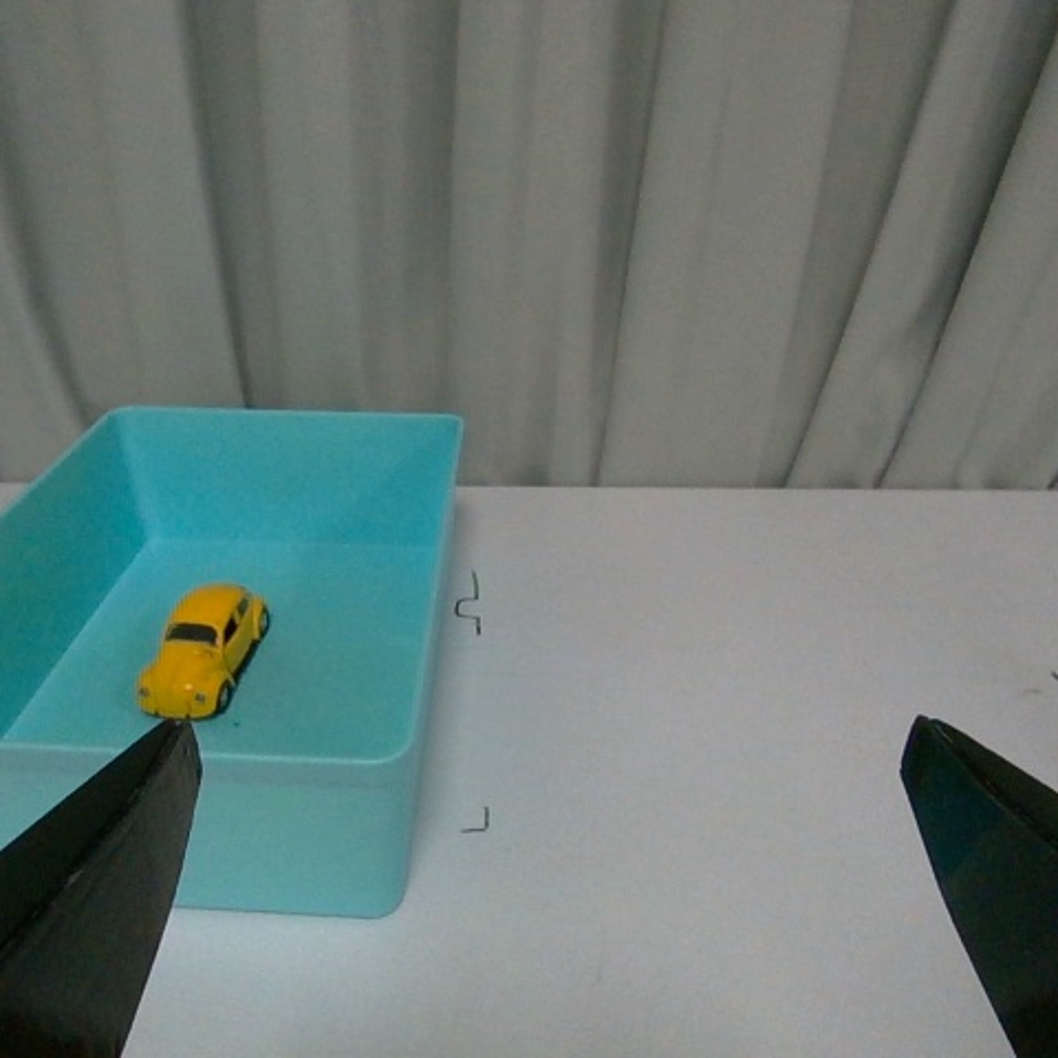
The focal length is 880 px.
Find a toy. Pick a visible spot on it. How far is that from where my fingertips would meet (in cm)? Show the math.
Where the fingertips would meet: pixel (534, 727), depth: about 10.2 cm
Toy: pixel (217, 627), depth: about 45.8 cm
Forward = object depth - fingertip depth = 45.8 - 10.2 = 35.6 cm
Right of the fingertips: about -13.4 cm
Down from the fingertips: about 2.3 cm
Distance = sqrt(forward^2 + right^2 + down^2) = sqrt(35.6^2 + (-13.4)^2 + 2.3^2) = 38.1 cm
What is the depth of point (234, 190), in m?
0.560
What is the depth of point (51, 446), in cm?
64.5
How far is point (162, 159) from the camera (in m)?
0.538
